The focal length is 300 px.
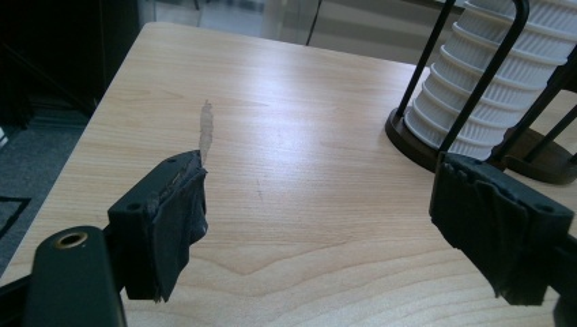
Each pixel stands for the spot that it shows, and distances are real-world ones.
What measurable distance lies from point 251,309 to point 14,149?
51.89 inches

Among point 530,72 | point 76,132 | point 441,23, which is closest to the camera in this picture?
point 530,72

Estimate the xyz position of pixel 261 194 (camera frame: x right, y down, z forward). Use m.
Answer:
(-0.016, 0.018, 0.177)

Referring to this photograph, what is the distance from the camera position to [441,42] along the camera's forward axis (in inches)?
64.41

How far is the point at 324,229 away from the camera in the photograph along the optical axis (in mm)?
167

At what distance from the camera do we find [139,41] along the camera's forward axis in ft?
1.031

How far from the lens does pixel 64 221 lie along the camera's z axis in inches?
5.32

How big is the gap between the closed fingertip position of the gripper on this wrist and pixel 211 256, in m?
0.063

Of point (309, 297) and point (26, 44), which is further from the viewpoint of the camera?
point (26, 44)

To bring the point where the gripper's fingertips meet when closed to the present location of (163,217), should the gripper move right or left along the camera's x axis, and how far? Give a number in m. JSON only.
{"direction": "left", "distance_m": 0.038}

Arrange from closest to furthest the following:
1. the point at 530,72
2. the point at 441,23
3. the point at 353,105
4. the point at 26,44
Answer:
the point at 530,72 → the point at 441,23 → the point at 353,105 → the point at 26,44

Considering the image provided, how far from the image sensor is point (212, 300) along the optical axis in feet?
0.403

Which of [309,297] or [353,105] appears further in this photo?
[353,105]

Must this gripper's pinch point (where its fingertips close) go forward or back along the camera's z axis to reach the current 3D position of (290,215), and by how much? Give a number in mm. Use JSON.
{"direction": "forward", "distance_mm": 55}

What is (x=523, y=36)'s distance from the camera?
0.608 ft

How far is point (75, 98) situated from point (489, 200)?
1.408 meters

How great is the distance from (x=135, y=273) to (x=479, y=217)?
0.284 ft

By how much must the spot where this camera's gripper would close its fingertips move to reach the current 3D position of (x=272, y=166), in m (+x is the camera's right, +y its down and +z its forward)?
(-0.020, -0.005, 0.086)

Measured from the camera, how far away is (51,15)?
95.6 centimetres

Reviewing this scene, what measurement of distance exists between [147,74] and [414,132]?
0.240m

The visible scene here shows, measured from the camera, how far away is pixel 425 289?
15.0 cm

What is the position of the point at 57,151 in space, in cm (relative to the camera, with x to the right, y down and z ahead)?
(-84.0, -4.3, 106.7)

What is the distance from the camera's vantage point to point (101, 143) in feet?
0.592

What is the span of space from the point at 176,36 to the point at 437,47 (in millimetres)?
1702

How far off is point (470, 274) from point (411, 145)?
11.1 centimetres

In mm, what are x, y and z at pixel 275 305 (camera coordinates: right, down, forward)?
(-6, 61, 127)

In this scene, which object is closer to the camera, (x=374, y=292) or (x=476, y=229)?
(x=476, y=229)
